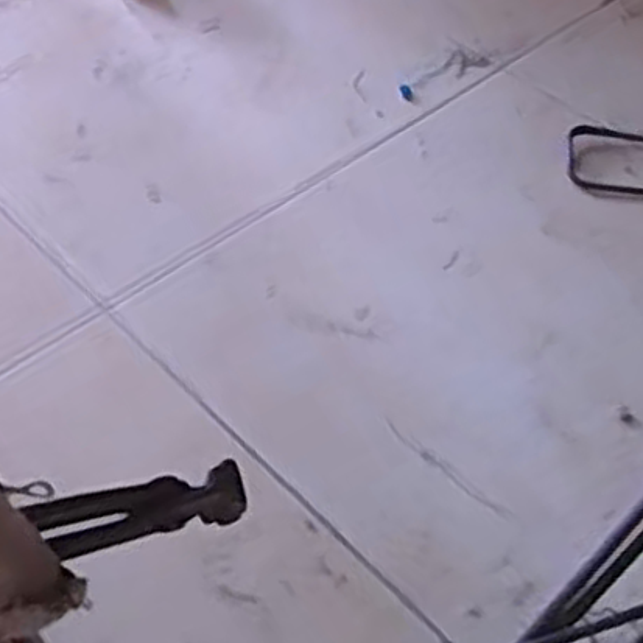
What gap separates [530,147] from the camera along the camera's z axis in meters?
0.976

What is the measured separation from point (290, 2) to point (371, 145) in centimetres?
27.8

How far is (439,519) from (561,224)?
32.1 cm

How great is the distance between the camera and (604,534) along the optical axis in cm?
71.8

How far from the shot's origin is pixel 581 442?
764 mm

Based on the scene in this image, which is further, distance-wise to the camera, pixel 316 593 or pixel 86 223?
pixel 86 223

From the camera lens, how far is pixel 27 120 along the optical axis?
1.002 metres

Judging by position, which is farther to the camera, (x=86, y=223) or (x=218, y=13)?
(x=218, y=13)

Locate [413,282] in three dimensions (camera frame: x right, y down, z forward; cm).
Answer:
(7.7, -3.3, 86.0)

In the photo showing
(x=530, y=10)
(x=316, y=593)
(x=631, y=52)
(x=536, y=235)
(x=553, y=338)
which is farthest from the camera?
(x=530, y=10)

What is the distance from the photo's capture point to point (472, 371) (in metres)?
0.805

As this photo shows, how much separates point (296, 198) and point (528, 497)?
0.351 m

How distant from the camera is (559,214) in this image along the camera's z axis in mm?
920

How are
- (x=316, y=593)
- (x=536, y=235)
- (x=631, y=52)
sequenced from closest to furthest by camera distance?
(x=316, y=593), (x=536, y=235), (x=631, y=52)

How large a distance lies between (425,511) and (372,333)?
0.158 m

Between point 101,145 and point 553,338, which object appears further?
point 101,145

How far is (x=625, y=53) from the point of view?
1072mm

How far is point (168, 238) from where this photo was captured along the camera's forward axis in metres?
0.904

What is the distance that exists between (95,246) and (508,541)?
427mm

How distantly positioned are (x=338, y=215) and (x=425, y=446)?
251mm

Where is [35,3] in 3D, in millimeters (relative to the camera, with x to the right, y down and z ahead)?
(-321, -356, 1135)

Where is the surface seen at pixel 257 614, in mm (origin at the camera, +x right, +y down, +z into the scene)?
(-39, 181, 678)

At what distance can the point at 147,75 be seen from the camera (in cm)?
104.0
